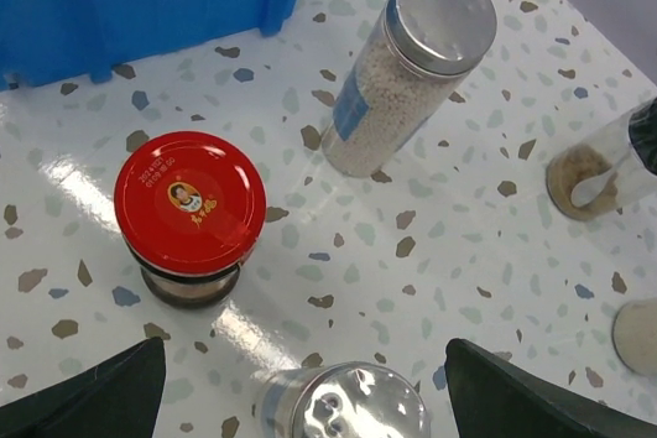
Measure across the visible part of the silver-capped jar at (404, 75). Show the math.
True size ≈ 5.5 cm
Edges: (361, 53), (445, 97)
Size in pixels = √((445 − 361)² + (97 − 53)²) = 95 px
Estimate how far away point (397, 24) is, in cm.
24.0
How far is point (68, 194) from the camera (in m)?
0.33
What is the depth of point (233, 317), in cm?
34.2
